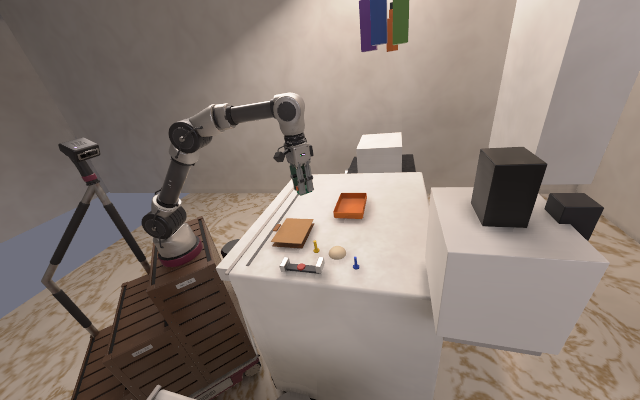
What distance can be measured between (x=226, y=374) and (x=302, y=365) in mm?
483

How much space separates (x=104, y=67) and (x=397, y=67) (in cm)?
384.1

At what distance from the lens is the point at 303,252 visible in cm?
98.9

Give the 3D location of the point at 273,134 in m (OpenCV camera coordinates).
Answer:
(-0.601, -0.846, 3.149)

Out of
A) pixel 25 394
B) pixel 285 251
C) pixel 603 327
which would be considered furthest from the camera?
pixel 25 394

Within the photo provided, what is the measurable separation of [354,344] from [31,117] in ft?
18.248

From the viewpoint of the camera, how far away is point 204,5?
8.587 feet

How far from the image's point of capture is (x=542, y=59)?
108.1 centimetres

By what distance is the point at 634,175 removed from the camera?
1931 mm

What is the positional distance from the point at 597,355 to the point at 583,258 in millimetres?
1524

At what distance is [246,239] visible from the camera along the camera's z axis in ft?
3.719

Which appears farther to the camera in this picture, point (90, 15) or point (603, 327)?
point (90, 15)

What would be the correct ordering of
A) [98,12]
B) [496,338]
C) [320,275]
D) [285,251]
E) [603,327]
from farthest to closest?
1. [98,12]
2. [603,327]
3. [285,251]
4. [320,275]
5. [496,338]

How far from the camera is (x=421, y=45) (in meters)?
2.298

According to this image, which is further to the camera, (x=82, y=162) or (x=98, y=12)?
(x=98, y=12)

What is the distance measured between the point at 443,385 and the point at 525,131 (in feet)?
4.465

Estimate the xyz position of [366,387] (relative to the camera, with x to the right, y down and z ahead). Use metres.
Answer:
(0.206, 0.832, 1.081)

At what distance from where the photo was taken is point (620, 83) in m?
0.940

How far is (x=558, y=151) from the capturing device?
1101 mm

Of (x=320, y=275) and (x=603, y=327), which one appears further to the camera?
(x=603, y=327)

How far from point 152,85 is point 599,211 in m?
4.233

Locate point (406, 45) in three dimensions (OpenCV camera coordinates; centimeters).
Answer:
(82.6, -147.5, 232.8)

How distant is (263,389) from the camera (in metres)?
1.363
